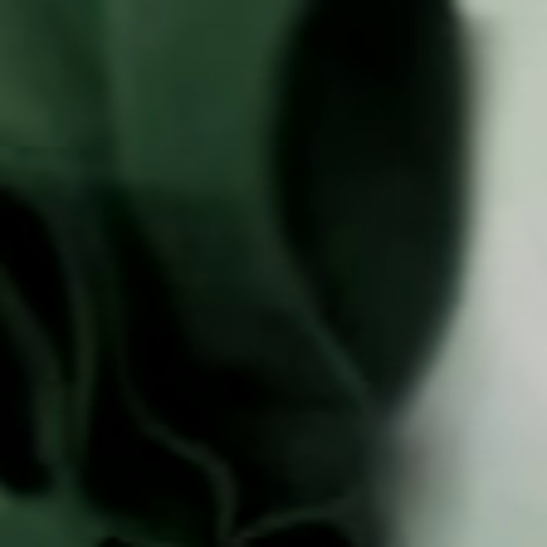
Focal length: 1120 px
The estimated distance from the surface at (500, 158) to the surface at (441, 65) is 14 mm.
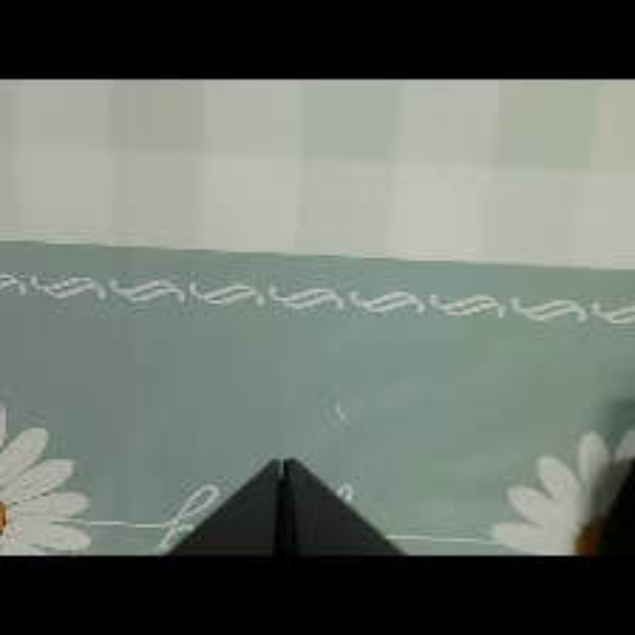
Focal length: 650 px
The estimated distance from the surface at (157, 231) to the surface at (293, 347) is 82 mm.
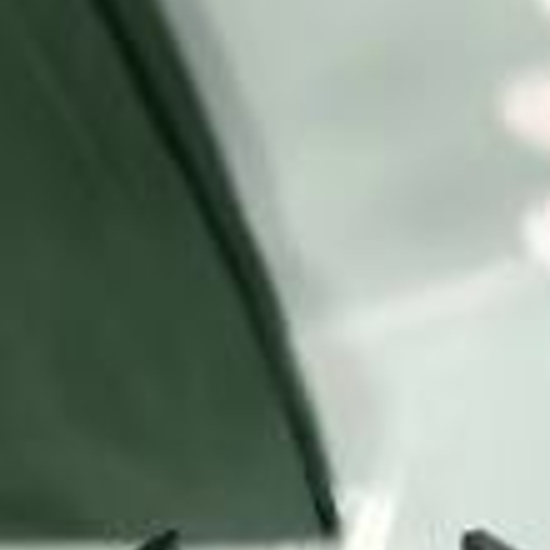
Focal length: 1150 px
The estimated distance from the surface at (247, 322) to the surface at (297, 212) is 29 mm.
